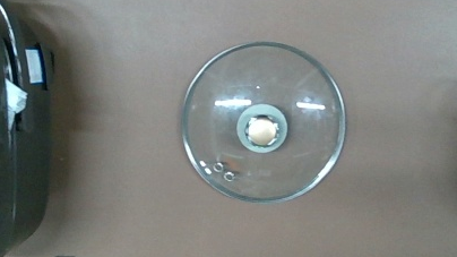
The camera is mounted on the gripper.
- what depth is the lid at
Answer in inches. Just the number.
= 25.3
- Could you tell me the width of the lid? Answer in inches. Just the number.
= 9.6
